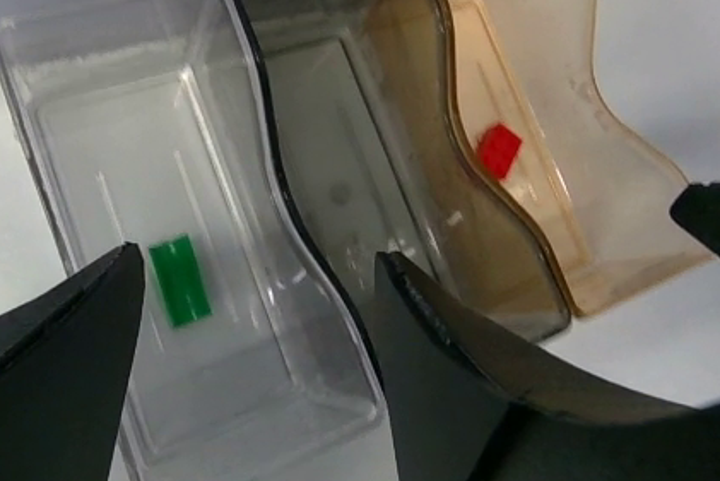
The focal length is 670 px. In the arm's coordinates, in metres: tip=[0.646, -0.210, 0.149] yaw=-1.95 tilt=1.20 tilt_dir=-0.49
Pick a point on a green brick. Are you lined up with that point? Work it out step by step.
Green brick: pixel (177, 271)
Where the gripper would land if lowered straight down: (186, 313)
Offset right in the image ≈ -0.005 m
Offset up in the image ≈ 0.014 m
Image right, in the arm's axes = (cos(yaw), sin(yaw)) = (cos(-1.95), sin(-1.95)) = (-0.370, -0.929)
Image up, in the arm's axes = (-sin(yaw), cos(yaw)) = (0.929, -0.370)
Move = offset right * image right + offset up * image up = -0.005 * (-0.370, -0.929) + 0.014 * (0.929, -0.370) = (0.015, -0.001) m
Goal = tip + move = (0.646, -0.210) + (0.015, -0.001) = (0.661, -0.211) m
Length of the move = sqrt(0.015^2 + (-0.001)^2) = 0.015 m
Lined up (within 0.02 m)? 0.015 < 0.02, so yes
